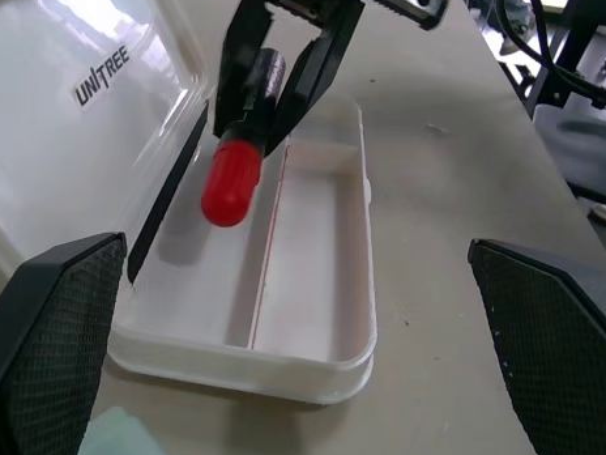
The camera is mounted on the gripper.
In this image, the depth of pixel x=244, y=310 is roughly 17.7 cm.
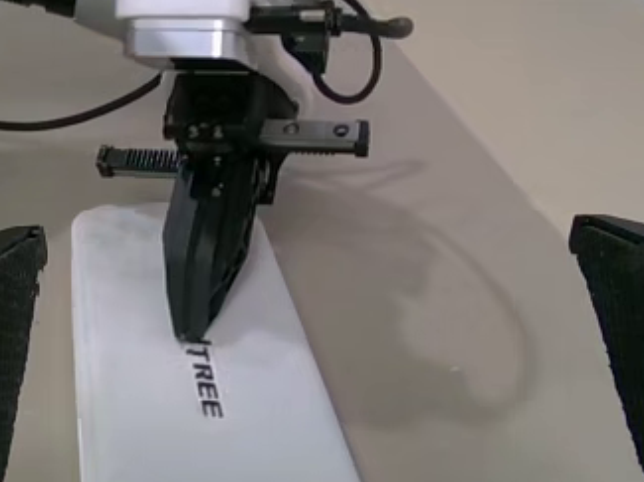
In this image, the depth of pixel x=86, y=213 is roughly 33.5 cm.
